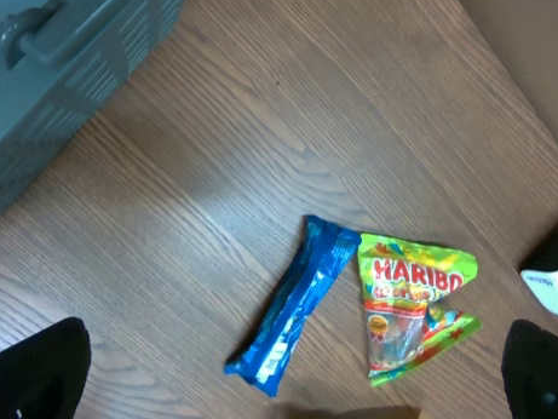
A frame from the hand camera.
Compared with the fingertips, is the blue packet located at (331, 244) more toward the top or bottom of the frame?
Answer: top
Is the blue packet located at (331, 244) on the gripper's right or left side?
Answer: right
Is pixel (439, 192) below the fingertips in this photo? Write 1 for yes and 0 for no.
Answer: 0
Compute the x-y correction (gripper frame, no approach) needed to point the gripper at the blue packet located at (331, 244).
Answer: 4.0 centimeters to the right, then 13.6 centimeters down
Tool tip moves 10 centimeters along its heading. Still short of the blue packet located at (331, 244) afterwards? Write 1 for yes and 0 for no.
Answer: 1
